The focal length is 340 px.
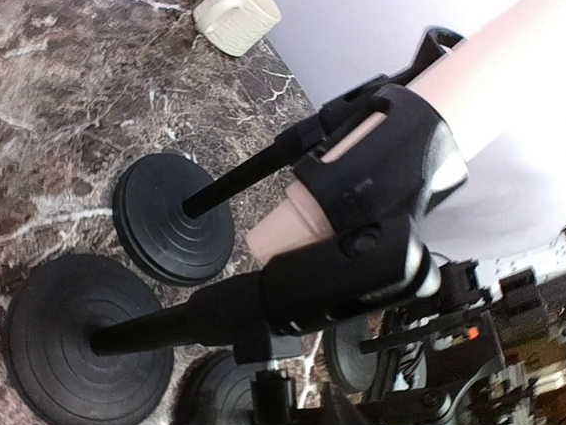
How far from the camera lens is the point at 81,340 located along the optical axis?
0.523ft

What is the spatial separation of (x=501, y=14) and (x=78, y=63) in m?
0.301

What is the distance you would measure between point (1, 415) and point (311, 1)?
2.516 feet

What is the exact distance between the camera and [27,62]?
200 millimetres

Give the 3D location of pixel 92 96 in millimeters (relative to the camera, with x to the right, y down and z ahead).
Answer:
(-157, -98, 245)

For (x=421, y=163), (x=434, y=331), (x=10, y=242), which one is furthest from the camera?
(x=434, y=331)

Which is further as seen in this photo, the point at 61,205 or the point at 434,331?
the point at 434,331

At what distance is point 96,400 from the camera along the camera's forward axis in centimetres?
15.2

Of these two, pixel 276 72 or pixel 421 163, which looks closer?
pixel 421 163

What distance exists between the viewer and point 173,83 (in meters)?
0.334

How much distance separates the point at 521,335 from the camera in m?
0.287

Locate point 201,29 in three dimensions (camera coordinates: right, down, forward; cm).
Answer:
(-10.0, -23.4, 38.7)

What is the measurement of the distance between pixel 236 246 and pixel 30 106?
21.6 cm

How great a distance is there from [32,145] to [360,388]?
40.6 cm

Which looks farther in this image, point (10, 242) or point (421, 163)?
point (10, 242)

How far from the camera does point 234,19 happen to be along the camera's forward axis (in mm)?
401

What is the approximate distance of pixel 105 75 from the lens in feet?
0.862

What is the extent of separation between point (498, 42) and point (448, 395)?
164 millimetres

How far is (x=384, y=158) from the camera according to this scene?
9.1cm

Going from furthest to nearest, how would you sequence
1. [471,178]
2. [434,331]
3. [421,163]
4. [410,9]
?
[471,178], [410,9], [434,331], [421,163]

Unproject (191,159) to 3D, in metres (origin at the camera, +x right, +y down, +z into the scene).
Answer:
(-0.086, -0.050, 0.313)

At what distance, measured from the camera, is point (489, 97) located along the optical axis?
0.305ft

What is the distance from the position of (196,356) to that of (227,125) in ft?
0.836
